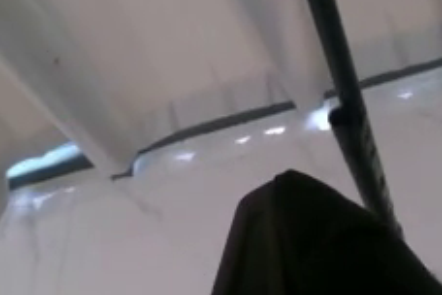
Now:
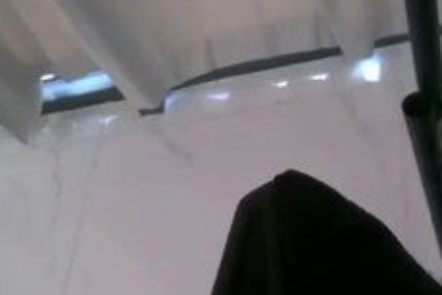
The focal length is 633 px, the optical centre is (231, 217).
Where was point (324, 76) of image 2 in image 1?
[281, 129]
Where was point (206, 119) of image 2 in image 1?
[173, 178]
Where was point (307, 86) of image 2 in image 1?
[265, 139]
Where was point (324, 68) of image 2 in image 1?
[280, 122]
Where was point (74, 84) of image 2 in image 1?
[42, 158]
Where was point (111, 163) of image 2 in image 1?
[85, 227]
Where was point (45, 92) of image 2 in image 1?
[18, 166]
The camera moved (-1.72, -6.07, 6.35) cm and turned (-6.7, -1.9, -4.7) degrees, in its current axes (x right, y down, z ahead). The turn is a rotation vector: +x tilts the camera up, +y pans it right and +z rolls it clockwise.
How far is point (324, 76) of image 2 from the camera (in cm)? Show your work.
Same point in image 1: (281, 129)
Lens distortion: small
With the camera's turn undone = (281, 129) rotated by (6.7, 1.9, 4.7) degrees = (314, 57)
Disparity in y = 57 - 76 = -19 px
Pixels from centre = 57 - 217 = -160 px
Depth = (focal length · move down - pixels from centre · move ahead) / disparity = (633 · (-6.07) - (-160) · 6.35) / (-19) = (-3842.31 - (-1016)) / (-19) = -2826.31 / (-19) = 148.8 cm
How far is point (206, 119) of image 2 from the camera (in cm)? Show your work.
Same point in image 1: (173, 178)
Lens distortion: small
With the camera's turn undone = (173, 178) rotated by (6.7, 1.9, 4.7) degrees = (200, 99)
Disparity in y = 99 - 119 = -20 px
Pixels from centre = 99 - 217 = -118 px
Depth = (focal length · move down - pixels from centre · move ahead) / disparity = (633 · (-6.07) - (-118) · 6.35) / (-20) = (-3842.31 - (-749.3)) / (-20) = -3093.01 / (-20) = 154.7 cm
